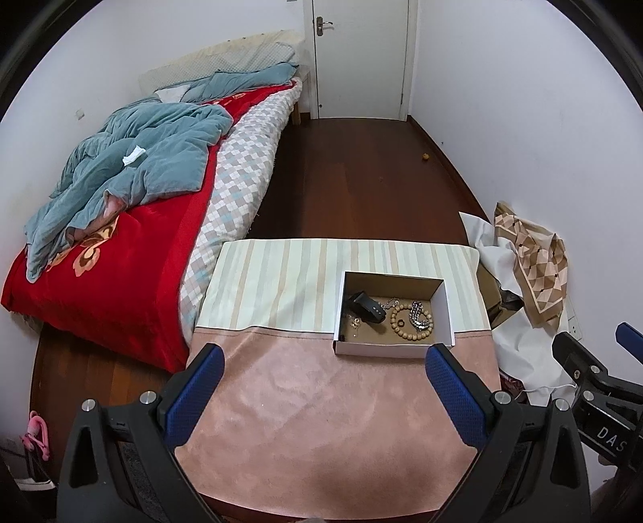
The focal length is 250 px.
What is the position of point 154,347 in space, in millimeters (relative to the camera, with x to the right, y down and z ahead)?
(-409, 180, 476)

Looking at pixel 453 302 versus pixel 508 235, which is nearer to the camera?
pixel 453 302

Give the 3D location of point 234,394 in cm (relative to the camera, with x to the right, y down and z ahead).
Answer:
(-14.6, 20.0, 35.2)

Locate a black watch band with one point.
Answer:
[367, 307]

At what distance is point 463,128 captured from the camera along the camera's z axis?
45.07 inches

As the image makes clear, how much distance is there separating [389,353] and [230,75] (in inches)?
84.01

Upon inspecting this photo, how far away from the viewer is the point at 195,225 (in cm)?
51.6

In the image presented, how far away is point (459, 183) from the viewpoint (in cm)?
134.2

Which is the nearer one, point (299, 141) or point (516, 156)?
point (516, 156)

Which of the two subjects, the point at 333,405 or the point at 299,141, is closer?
the point at 333,405

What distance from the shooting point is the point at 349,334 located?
41.2 centimetres

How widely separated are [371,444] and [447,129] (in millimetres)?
1827

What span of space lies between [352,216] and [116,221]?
1040 mm

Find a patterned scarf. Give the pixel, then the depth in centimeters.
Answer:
(534, 257), 66.3 centimeters

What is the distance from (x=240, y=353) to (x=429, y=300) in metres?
0.357

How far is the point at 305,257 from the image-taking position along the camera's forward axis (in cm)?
50.9

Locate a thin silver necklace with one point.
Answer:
(391,303)

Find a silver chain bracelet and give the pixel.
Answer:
(419, 315)

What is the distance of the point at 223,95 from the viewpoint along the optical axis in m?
1.317

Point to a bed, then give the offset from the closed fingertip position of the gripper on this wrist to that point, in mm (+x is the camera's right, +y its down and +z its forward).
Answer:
(132, 257), offset (-446, -72, 319)

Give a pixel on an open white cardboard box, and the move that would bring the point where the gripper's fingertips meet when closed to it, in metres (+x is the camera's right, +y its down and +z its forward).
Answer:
(443, 311), offset (0.200, 0.029, 0.243)

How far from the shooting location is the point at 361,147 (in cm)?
165.1

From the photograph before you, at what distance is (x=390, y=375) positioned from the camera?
0.369 metres
